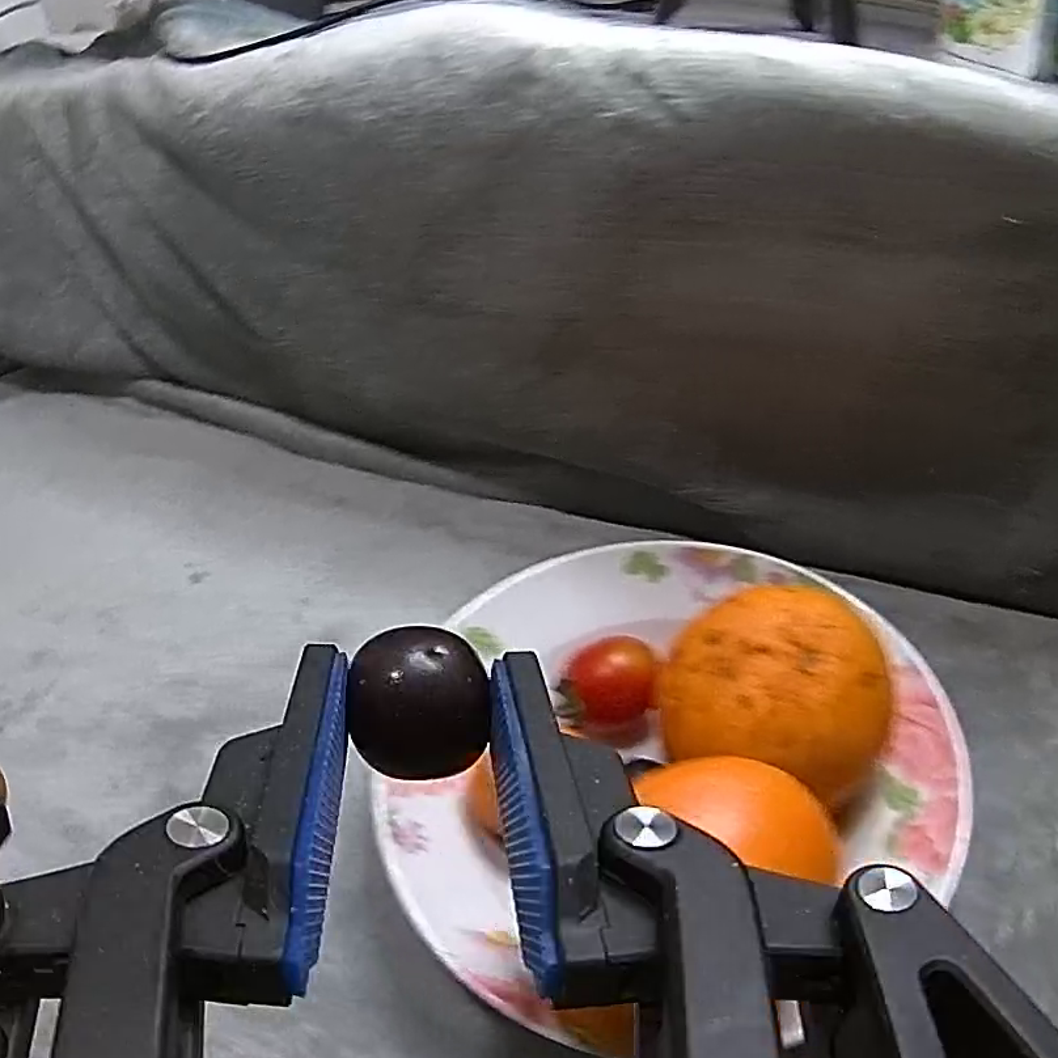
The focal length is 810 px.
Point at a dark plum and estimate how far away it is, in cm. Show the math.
Location: (417, 703)
Endpoints: (418, 626), (418, 781)
Size in pixels = 781 - 626 = 155 px
Physical size ≈ 2.4 cm
Distance from the camera = focal length * physical size / size in pixels = 810 * 2.4 / 155 = 12.5 cm
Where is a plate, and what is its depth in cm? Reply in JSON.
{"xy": [935, 689], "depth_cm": 20.9}
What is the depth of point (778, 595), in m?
0.21
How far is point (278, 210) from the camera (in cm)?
32.1
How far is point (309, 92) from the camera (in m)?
0.29
